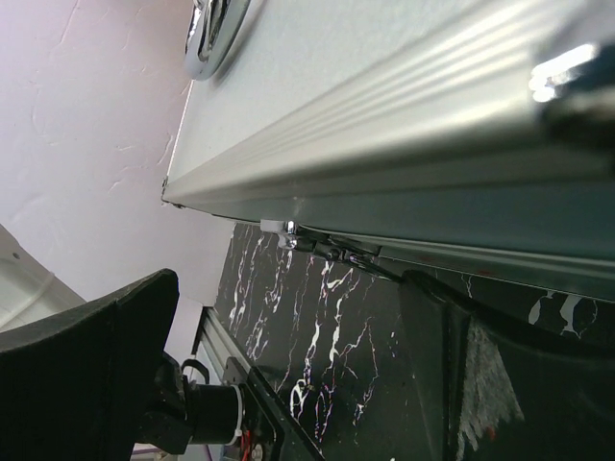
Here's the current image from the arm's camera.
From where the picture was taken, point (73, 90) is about 23 inches away.
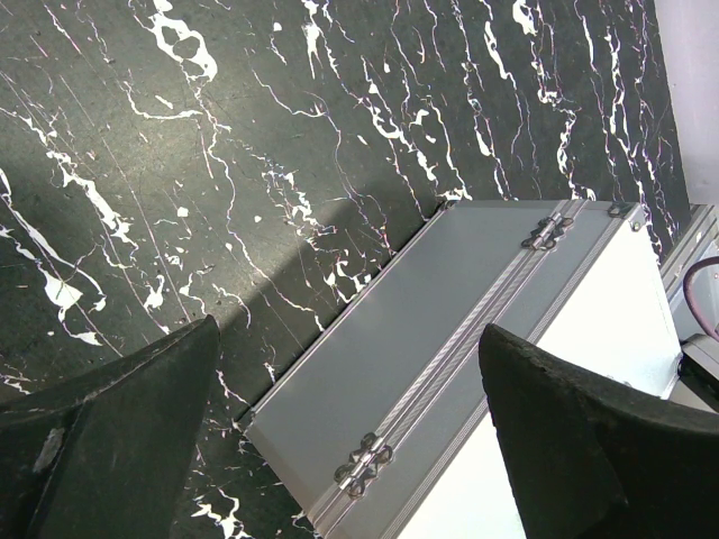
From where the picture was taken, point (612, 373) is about 11 inches away.
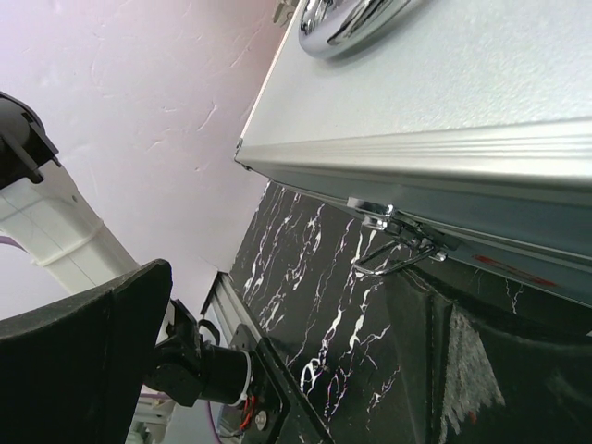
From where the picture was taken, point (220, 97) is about 26 inches away.
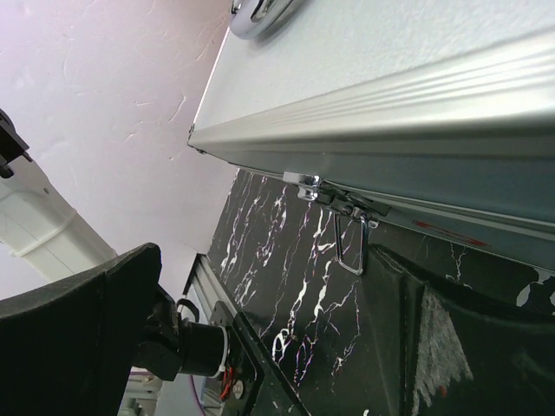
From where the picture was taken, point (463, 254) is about 8 inches away.
